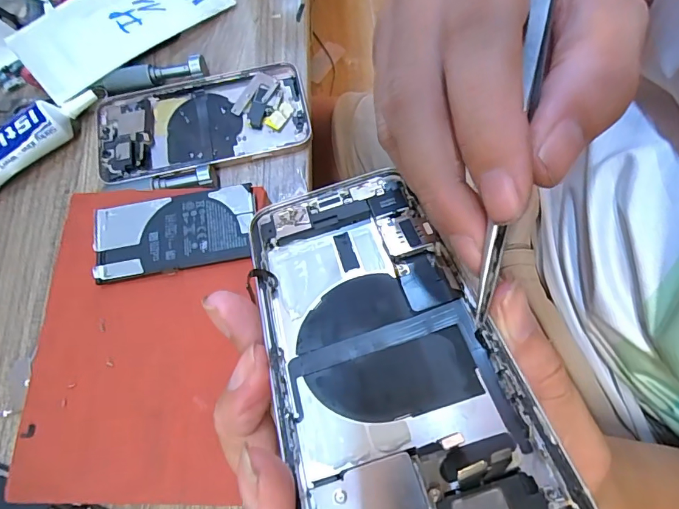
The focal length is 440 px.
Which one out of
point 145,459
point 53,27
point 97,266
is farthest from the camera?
point 53,27

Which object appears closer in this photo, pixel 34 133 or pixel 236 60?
pixel 34 133

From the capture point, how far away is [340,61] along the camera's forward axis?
4.087ft

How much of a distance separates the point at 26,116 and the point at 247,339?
26.0cm

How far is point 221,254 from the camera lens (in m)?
0.232

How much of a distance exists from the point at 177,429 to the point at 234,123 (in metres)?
0.201

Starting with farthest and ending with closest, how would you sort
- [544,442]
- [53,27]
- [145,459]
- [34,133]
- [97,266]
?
[53,27]
[34,133]
[97,266]
[145,459]
[544,442]

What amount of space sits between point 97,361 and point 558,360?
209 millimetres

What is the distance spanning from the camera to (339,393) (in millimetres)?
137

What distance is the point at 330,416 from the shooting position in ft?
0.438

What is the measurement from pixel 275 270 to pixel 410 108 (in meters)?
0.080

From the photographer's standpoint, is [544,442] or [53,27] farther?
[53,27]

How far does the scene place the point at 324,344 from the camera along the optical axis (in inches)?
5.85

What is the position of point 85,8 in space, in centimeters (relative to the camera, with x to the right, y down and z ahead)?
(-19.1, -18.5, 32.9)

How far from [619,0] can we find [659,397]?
0.278m

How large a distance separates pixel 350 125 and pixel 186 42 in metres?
0.204

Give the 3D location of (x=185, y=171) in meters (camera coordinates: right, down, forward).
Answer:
(-0.103, -0.055, 0.293)

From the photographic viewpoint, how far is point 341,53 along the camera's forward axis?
125.9 cm

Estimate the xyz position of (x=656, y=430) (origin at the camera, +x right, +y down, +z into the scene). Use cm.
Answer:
(23.6, 13.1, 32.7)

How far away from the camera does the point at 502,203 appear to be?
0.390 feet

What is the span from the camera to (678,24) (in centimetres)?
25.7

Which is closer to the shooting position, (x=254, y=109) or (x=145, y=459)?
(x=145, y=459)

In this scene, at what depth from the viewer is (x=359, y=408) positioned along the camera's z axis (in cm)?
13.3
